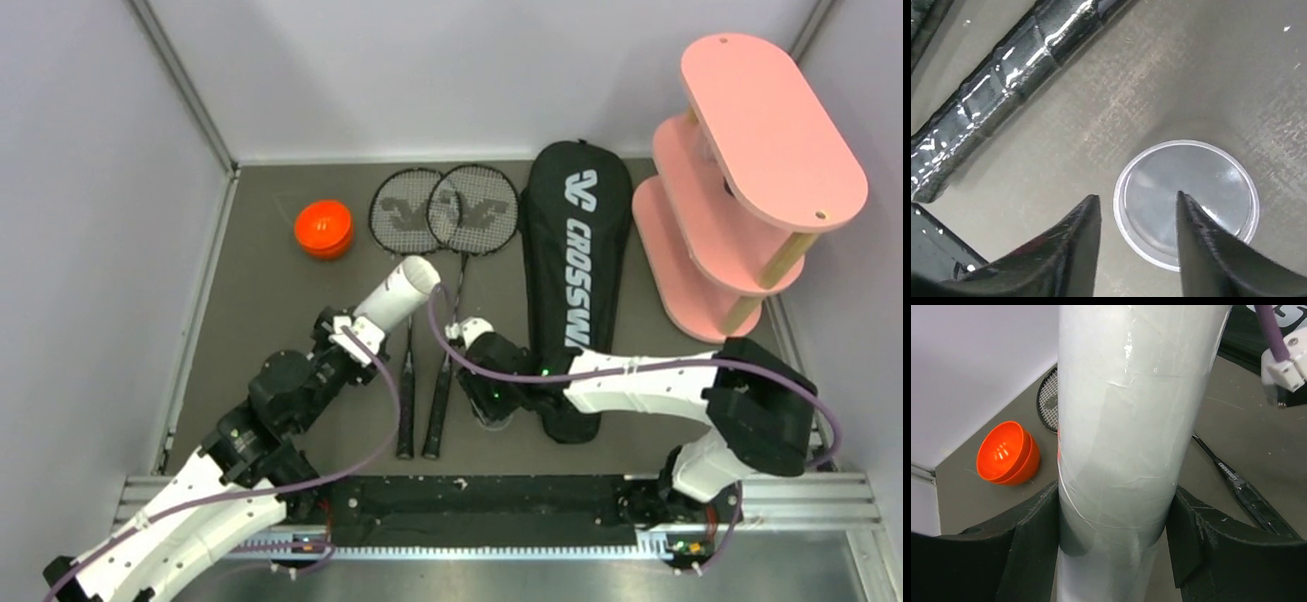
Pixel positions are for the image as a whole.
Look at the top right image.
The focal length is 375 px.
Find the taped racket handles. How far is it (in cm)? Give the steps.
Position in the image: (1031, 55)
Edges: (1014, 25), (1057, 68)
Size in pixels = sqrt((1057 - 1014)^2 + (68 - 25)^2) = 61 px
True size ≈ 2.3 cm
Distance = focal length * true size / size in pixels = 375 * 2.3 / 61 = 14.1 cm
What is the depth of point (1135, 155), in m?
0.176
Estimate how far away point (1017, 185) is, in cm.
19.2
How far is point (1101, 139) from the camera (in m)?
0.177
